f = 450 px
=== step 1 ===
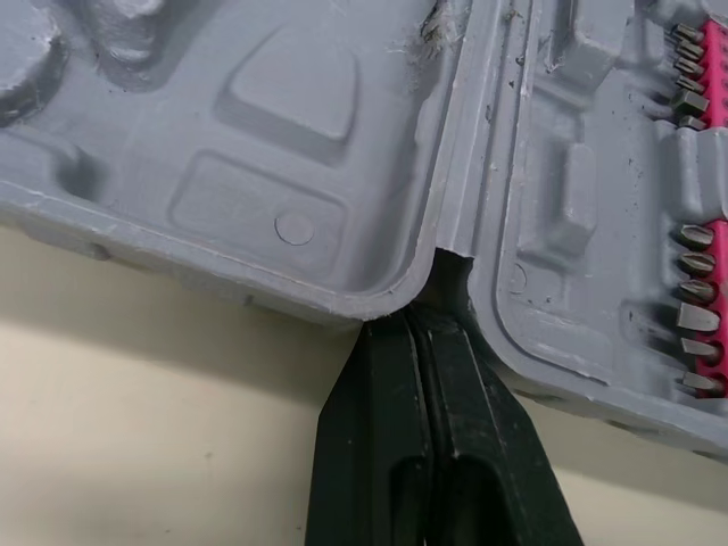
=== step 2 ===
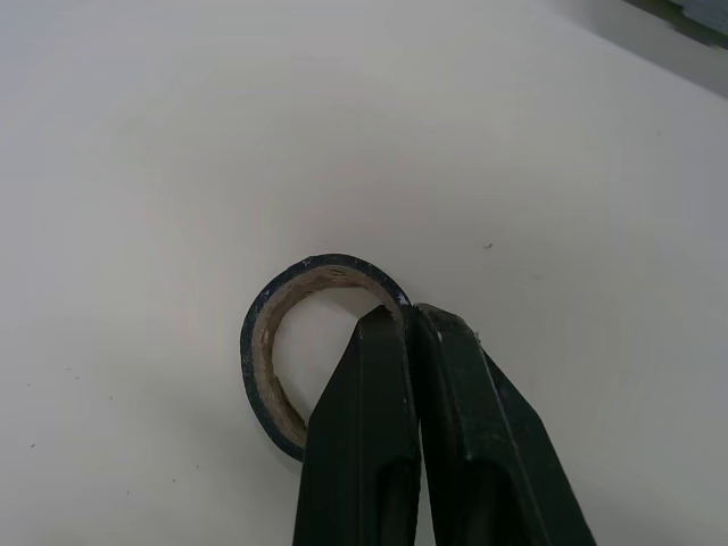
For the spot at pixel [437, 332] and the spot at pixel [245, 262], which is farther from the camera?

spot at pixel [245, 262]

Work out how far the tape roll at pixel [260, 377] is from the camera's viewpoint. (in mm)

92

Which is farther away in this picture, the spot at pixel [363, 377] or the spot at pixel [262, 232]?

spot at pixel [262, 232]

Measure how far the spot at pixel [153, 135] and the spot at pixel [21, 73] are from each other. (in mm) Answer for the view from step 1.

23

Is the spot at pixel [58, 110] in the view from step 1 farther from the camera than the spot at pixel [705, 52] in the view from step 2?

nope

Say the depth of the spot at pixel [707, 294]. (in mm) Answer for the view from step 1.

108

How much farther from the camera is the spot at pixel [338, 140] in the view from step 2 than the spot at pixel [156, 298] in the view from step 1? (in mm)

29

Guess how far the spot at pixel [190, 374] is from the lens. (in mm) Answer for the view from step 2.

105

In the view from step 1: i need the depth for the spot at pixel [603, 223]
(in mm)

119

